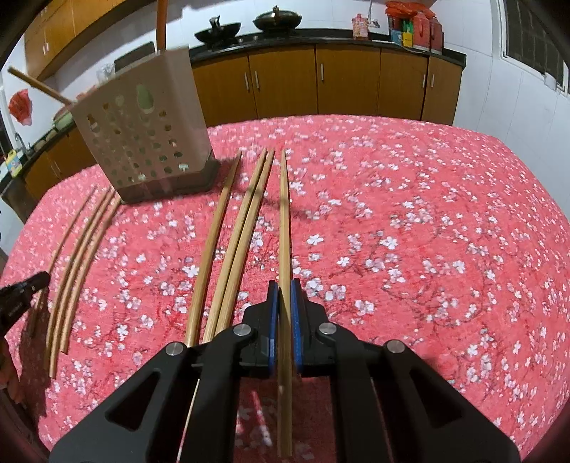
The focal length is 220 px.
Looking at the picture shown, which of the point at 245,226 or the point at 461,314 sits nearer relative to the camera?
the point at 461,314

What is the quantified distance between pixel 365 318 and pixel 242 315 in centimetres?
7.4

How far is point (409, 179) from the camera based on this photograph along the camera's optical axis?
0.653 ft

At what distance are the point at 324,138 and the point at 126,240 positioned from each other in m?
0.261

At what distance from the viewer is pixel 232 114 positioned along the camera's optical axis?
1.203 m

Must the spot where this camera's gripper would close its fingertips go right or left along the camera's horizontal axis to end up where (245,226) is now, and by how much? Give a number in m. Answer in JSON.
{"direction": "left", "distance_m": 0.032}

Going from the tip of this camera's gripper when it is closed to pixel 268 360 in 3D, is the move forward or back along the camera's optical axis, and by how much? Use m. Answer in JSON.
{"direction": "back", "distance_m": 0.066}

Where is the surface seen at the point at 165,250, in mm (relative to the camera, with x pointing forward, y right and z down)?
(164, -99, 16)

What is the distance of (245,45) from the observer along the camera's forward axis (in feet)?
2.886

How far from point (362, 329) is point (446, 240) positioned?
0.105 m

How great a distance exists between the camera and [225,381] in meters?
0.051

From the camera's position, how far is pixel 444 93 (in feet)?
3.478

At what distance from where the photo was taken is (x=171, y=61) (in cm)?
11.3

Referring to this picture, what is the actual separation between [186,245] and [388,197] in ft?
0.588

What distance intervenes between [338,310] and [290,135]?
9.20 inches

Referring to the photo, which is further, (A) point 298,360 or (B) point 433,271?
(B) point 433,271

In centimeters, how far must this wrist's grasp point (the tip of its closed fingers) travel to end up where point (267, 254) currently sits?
3.4

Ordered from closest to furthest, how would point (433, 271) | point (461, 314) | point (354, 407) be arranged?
point (354, 407), point (461, 314), point (433, 271)

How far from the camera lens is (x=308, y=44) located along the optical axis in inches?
35.26

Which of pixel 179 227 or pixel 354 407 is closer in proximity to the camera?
pixel 354 407

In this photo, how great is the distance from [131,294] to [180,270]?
0.049 meters

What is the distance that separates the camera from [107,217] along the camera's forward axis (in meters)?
0.202

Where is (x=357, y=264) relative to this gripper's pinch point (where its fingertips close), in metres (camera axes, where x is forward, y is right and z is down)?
(0.012, 0.048, -0.014)

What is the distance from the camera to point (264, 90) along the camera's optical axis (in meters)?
1.104

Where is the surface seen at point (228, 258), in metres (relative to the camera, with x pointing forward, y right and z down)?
(0.153, -0.040, 0.019)

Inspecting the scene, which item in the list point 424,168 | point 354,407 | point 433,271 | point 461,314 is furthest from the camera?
point 424,168

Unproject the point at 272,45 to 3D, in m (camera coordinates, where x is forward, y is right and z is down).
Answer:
(0.891, -0.066, -1.031)
